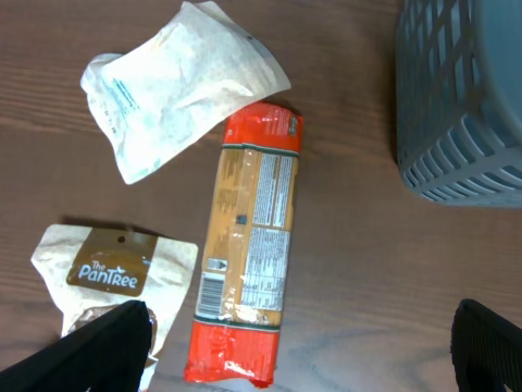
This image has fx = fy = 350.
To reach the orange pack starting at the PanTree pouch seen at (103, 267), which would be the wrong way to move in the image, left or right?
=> left
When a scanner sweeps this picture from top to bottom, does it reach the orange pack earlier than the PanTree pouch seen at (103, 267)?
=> no
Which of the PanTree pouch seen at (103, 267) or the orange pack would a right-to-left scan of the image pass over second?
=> the PanTree pouch
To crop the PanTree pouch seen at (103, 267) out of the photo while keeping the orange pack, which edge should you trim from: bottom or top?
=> top
